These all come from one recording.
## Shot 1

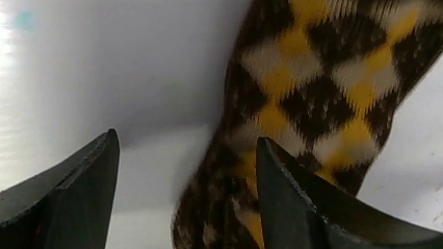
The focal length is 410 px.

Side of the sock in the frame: right.
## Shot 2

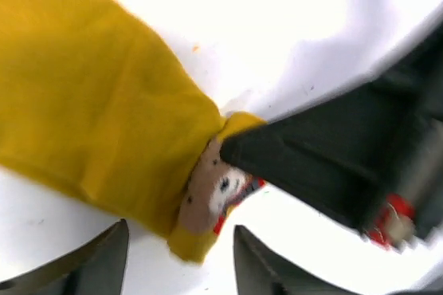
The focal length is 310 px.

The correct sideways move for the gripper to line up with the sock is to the left.
